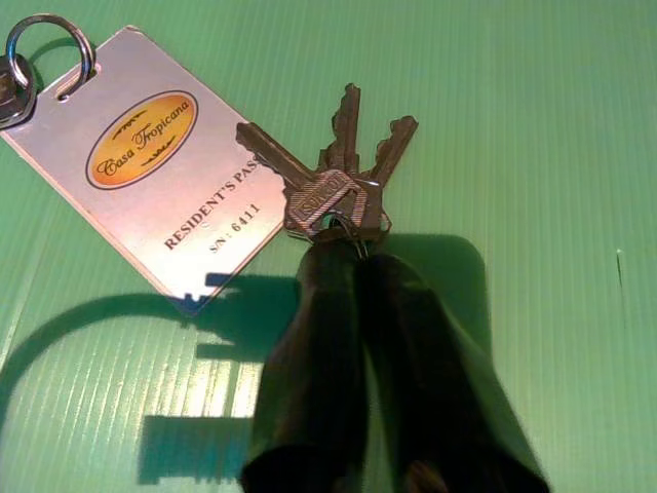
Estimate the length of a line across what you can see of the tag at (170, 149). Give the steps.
Real size ≈ 5.0 cm
Opposite edges: (95, 226), (221, 99)
Size in the image = √((221 − 95)² + (226 − 99)²) = 179 px
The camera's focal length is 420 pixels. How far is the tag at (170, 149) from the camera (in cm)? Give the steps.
Distance = focal length × real size ÷ size in the image = 420 × 5.0 ÷ 179 = 11.7 cm
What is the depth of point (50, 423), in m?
0.10
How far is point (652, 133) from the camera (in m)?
0.12
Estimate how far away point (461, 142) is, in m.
0.12
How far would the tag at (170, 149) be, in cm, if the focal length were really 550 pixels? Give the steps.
Distance = focal length × real size ÷ size in the image = 550 × 5.0 ÷ 179 = 15.4 cm
